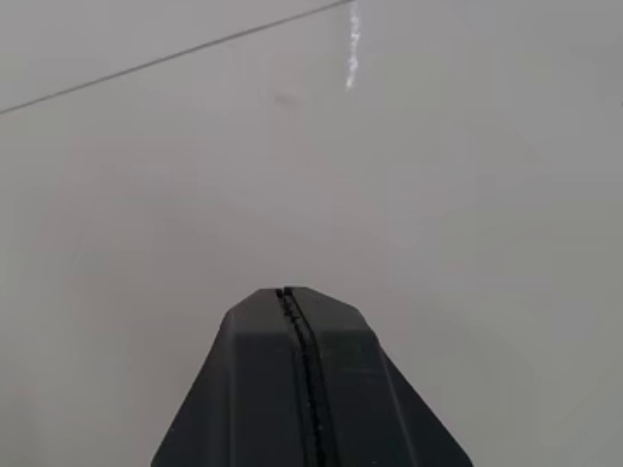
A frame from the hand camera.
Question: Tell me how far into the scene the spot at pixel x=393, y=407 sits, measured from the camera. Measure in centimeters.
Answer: 6.8

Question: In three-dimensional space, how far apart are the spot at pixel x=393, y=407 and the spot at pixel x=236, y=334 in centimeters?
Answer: 1.9

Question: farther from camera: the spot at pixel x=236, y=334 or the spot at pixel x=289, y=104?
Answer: spot at pixel x=289, y=104

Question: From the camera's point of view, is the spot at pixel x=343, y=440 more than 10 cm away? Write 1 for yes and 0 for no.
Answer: 0

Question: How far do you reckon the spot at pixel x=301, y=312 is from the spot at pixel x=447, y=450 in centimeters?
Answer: 2.4

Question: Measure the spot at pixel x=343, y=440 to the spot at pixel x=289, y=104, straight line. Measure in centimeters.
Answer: 16.7

